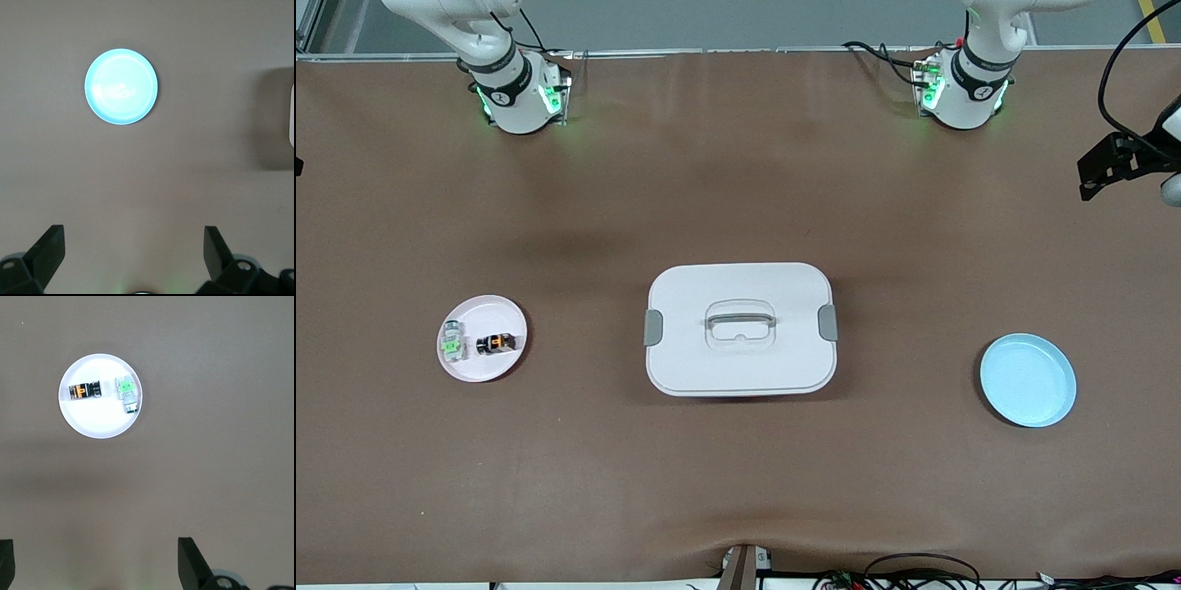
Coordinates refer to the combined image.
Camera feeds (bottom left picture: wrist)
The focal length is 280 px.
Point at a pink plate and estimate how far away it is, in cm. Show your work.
Location: (99, 423)
Endpoints: (100, 354), (100, 439)
Span in pixels = 439 - 354 = 85 px
Actual span ≈ 18.6 cm
Depth = focal length × actual span / span in pixels = 280 × 18.6 / 85 = 61.3 cm
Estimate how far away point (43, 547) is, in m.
0.692
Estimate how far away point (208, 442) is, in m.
0.633
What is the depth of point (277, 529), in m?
0.660
